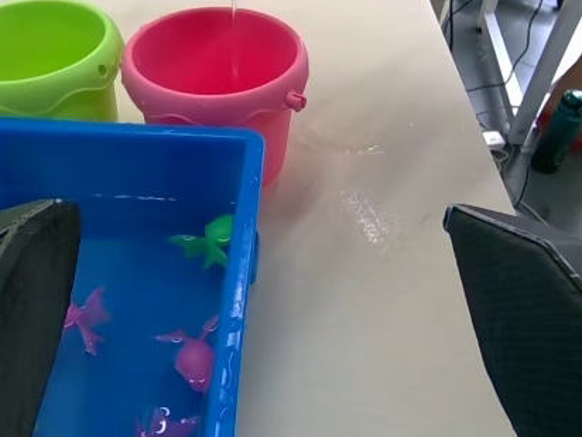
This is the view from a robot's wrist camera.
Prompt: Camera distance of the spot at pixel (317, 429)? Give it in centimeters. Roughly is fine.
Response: Around 28 centimeters

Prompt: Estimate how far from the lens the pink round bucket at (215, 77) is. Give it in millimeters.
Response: Around 405 millimeters

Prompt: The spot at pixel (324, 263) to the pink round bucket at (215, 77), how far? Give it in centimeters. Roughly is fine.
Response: Around 16 centimeters

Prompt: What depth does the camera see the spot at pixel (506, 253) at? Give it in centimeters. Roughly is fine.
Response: Around 8 centimeters

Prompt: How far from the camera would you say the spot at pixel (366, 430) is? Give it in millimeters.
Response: Around 280 millimeters

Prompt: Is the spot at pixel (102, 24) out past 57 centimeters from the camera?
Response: Nope

